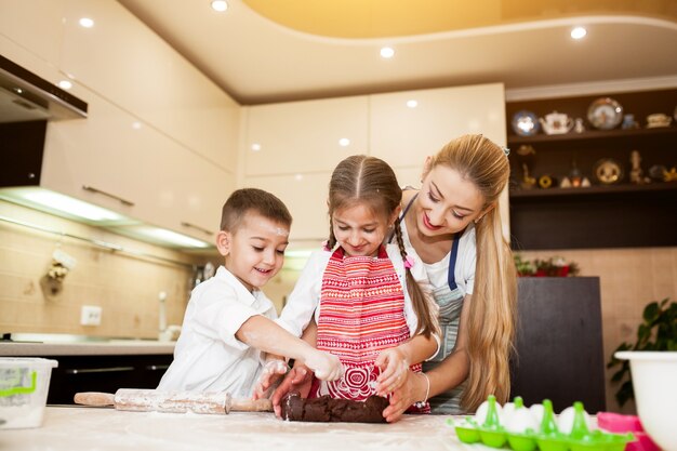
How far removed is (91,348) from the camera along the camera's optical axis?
202 cm

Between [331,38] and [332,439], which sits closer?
[332,439]

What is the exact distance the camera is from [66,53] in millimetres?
2264

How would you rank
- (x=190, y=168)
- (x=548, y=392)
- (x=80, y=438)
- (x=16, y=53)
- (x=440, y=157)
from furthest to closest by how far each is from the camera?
(x=190, y=168), (x=548, y=392), (x=16, y=53), (x=440, y=157), (x=80, y=438)

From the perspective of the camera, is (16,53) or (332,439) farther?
(16,53)

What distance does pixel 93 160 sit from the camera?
2.41 metres

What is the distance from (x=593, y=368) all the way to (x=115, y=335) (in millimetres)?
2276

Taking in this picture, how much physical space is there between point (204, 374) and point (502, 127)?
101 inches

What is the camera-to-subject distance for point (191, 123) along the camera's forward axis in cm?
324

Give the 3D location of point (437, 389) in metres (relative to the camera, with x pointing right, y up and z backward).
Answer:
(0.20, -0.33, -1.21)

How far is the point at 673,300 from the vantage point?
3471mm

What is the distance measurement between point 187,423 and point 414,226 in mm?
894

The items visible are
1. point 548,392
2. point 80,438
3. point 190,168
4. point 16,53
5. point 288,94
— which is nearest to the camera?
point 80,438

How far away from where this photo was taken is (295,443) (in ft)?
2.10

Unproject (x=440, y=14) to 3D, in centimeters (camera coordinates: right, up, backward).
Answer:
(50, 103, -290)

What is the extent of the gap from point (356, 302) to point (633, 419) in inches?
24.9

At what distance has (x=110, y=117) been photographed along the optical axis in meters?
2.55

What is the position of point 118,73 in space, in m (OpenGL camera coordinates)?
(-0.96, 0.67, -2.60)

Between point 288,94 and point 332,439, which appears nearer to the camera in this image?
point 332,439

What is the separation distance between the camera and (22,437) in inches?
25.2

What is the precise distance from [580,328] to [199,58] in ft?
7.92

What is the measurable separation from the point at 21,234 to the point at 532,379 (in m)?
2.27

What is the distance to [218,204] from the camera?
137 inches
